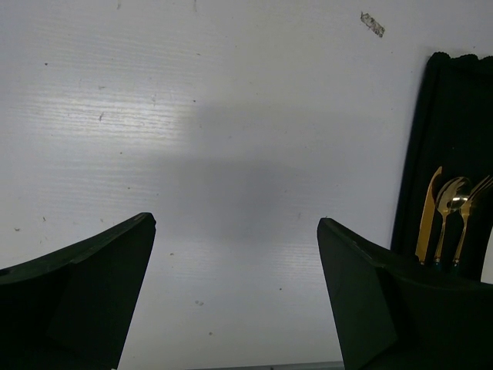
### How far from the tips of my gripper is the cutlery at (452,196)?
29.3 centimetres

